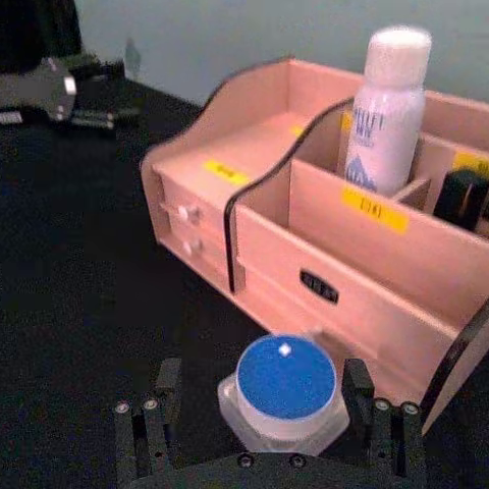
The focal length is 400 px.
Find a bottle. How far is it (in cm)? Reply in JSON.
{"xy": [390, 101], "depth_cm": 24.0}
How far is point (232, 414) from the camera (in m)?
0.228
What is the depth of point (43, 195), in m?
0.480
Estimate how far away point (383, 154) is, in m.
0.259
